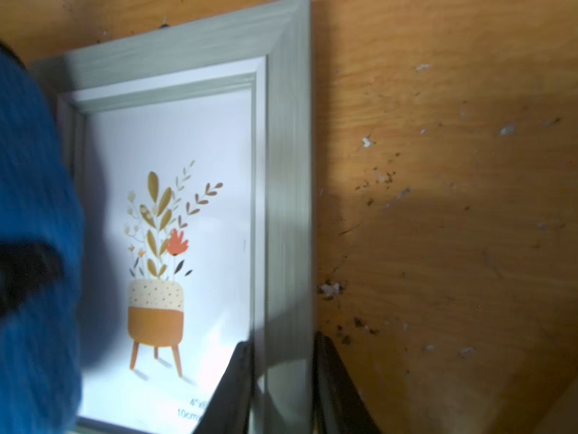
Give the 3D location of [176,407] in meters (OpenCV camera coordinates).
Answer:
(-0.050, 0.078, 0.103)

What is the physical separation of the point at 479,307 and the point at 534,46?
0.087 m

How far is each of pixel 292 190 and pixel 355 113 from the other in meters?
0.041

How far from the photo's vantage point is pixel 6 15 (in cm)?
15.0

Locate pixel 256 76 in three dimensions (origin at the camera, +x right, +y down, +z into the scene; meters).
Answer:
(-0.014, -0.053, 0.097)

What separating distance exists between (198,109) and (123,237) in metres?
0.066

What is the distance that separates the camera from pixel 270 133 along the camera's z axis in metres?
0.094

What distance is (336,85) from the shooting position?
103 mm

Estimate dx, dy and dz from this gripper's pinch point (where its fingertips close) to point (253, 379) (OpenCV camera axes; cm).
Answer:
(-0.6, 0.6, -0.5)

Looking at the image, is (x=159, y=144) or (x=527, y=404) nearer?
(x=527, y=404)

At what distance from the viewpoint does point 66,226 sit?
3.61 inches

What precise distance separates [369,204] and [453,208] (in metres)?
0.029

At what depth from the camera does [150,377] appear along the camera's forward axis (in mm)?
105

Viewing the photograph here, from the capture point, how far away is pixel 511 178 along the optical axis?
0.297 ft

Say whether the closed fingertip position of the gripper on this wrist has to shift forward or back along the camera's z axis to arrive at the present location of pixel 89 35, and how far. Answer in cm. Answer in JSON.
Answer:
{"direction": "forward", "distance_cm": 3.8}

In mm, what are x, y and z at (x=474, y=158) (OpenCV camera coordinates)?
(66, -20, 93)

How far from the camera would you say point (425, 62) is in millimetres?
98

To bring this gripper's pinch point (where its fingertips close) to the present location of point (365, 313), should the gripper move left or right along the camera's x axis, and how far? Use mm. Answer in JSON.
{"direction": "right", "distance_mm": 36}

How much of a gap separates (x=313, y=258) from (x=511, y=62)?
0.096 m

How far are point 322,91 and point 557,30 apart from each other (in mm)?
79

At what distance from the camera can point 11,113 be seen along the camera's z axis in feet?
0.268

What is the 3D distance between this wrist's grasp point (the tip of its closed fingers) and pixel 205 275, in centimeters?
4.0

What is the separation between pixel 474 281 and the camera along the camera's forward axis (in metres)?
0.090
